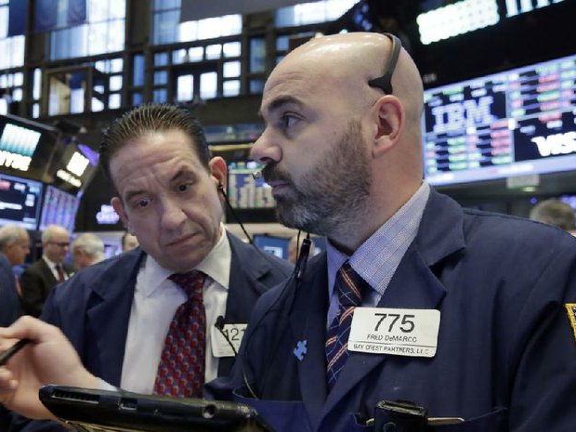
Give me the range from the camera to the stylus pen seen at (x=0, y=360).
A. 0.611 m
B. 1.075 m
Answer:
B.
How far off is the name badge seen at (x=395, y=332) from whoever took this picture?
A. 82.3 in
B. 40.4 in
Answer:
B.
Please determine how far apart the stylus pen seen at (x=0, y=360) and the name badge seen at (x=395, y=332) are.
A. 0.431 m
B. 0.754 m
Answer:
A.
